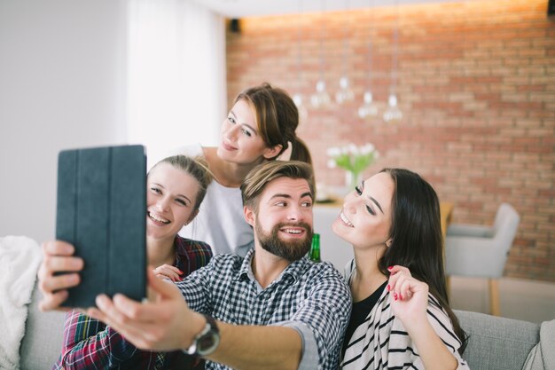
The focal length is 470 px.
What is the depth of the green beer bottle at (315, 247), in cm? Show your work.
Edge pixels: (314, 233), (315, 261)
True size ≈ 11.4 cm
Apparent size = √((315 - 314)² + (261 - 233)²) = 28 px
Distance from the camera = focal length × true size / apparent size = 470 × 11.4 / 28 = 191.4 cm
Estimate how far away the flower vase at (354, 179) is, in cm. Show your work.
Edge pixels: (350, 171), (350, 190)
True size ≈ 18.6 cm
Apparent size = 190 - 171 = 19 px
Distance from the camera = focal length × true size / apparent size = 470 × 18.6 / 19 = 460.1 cm
